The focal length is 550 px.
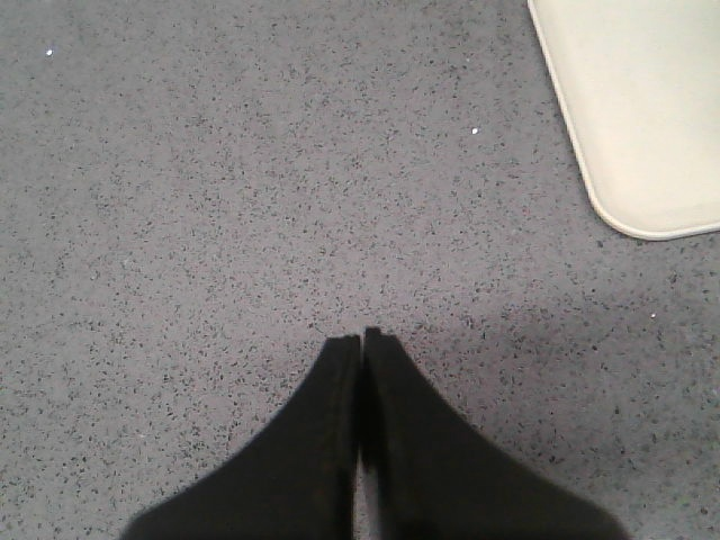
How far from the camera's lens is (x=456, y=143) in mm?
369

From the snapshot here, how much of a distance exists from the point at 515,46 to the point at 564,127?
75mm

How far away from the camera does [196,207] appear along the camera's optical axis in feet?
1.311

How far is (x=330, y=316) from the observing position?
34.2cm

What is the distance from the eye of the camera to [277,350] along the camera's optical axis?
0.342 m

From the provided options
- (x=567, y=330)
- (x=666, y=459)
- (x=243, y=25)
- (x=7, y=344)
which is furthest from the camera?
(x=243, y=25)

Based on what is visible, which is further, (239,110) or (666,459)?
(239,110)

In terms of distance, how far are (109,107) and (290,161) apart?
17.9cm

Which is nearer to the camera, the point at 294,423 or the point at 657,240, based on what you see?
the point at 294,423

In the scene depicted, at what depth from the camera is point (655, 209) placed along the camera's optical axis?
1.044ft

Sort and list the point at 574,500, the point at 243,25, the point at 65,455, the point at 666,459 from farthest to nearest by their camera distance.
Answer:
the point at 243,25, the point at 65,455, the point at 666,459, the point at 574,500

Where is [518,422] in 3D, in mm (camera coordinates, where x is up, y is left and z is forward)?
(-94, -83, 294)

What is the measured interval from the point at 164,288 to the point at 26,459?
13.5cm

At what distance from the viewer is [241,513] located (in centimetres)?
6.1

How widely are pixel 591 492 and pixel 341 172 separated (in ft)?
0.785

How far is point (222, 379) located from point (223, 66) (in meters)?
0.252

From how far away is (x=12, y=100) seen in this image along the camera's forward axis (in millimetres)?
495

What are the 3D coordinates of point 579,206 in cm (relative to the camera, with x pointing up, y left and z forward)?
(2.3, -13.1, 33.1)

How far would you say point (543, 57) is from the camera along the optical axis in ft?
1.242

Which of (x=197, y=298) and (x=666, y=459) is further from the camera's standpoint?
(x=197, y=298)

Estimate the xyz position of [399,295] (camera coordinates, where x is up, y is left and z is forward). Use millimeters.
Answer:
(-31, -24, 337)

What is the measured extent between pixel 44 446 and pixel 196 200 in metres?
0.186

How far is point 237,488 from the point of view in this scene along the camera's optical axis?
66 mm
